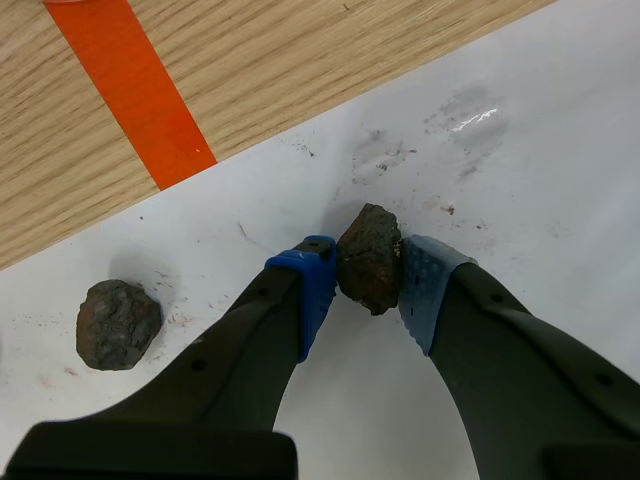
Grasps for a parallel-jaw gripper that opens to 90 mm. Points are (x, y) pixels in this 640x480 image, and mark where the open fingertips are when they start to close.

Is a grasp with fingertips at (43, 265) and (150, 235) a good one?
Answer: No

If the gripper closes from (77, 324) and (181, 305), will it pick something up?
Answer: Yes

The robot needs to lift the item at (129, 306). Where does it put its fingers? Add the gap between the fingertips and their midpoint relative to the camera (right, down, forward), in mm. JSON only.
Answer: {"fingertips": [[96, 207], [150, 402]], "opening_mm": 75, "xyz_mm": [-65, 23, 128]}

